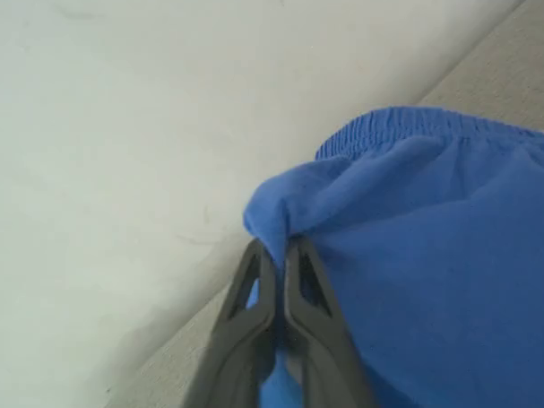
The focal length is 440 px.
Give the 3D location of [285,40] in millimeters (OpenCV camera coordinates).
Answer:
(10, -126, 334)

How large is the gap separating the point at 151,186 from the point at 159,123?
0.203 feet

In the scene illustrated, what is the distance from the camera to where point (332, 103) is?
40.8 centimetres

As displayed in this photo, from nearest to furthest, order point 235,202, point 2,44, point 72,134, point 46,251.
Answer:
1. point 2,44
2. point 72,134
3. point 46,251
4. point 235,202

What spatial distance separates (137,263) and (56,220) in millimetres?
101

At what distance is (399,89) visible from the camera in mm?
443

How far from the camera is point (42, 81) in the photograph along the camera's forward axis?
0.27m

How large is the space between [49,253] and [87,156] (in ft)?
0.33

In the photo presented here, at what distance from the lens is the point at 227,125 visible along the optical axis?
14.38 inches

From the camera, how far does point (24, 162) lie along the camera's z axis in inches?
11.95

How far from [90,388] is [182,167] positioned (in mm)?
332

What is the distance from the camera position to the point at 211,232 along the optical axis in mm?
453

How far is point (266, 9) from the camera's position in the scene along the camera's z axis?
308 millimetres

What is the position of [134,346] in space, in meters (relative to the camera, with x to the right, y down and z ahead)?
(-0.159, 0.165, 0.529)

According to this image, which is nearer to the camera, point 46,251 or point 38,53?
point 38,53

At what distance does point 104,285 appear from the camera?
1.423 ft

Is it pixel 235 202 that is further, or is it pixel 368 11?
pixel 235 202
